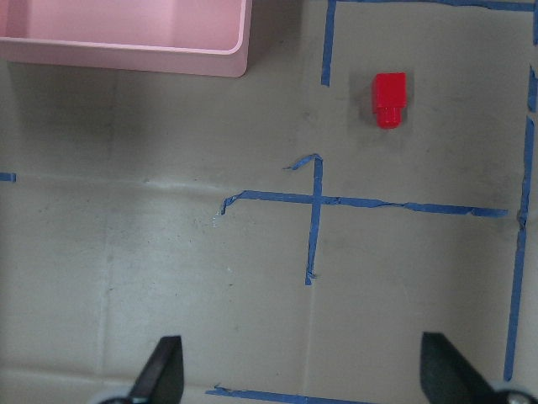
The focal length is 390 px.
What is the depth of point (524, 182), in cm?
45.1
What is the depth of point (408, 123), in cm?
45.7
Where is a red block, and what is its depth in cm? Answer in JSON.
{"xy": [389, 97], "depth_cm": 42.6}
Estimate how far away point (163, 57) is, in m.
0.393
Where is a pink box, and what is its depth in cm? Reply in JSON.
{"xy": [195, 37], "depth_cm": 46.5}
